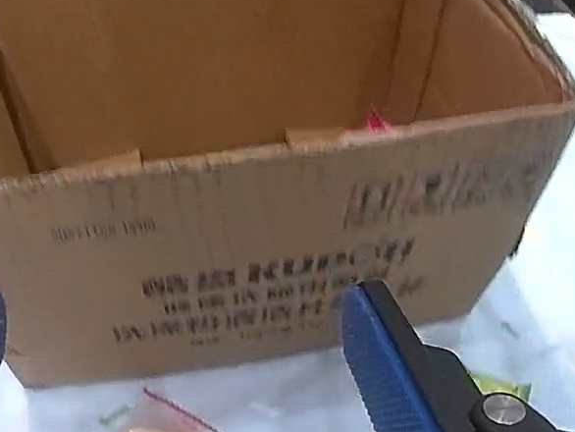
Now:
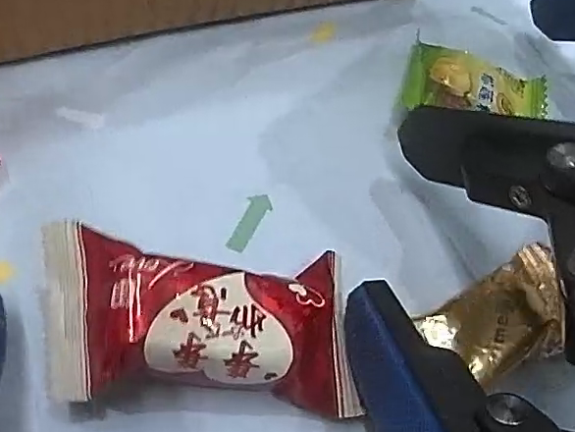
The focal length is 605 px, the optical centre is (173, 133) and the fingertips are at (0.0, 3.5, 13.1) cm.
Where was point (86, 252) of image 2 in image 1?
out of view
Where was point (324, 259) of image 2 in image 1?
out of view
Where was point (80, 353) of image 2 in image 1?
out of view
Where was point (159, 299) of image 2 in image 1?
out of view
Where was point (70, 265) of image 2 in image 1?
out of view
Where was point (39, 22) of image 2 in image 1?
[244, 353]
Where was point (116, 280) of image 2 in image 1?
out of view
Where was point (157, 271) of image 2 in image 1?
out of view
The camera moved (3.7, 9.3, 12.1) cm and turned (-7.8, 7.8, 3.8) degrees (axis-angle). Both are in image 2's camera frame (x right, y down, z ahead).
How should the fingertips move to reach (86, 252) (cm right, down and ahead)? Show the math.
In image 1: out of view, so can't triangulate
Estimated depth ≈ 11.9 cm
Right of the camera = (x - centre x) * depth / focal length = (86 - 173) * 11.9 / 605 = -1.7 cm
Down from the camera = (y - centre y) * depth / focal length = (252 - 133) * 11.9 / 605 = 2.3 cm
Offset = (right, down, depth) - fingertips = (-1.7, 2.3, 11.9) - (0.0, 3.5, 13.1) = (-1.7, -1.2, -1.2) cm
Would closing now pinch that exact spot? maybe
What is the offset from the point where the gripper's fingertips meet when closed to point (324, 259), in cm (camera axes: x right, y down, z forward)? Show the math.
In image 1: out of view, so can't triangulate
Estimated depth ≈ 11.9 cm
Right of the camera ≈ 3.1 cm
Down from the camera ≈ 2.6 cm
Offset = (right, down, depth) - fingertips = (3.1, 2.6, 11.9) - (0.0, 3.5, 13.1) = (3.1, -0.9, -1.2) cm
Would closing now pinch that exact spot? maybe
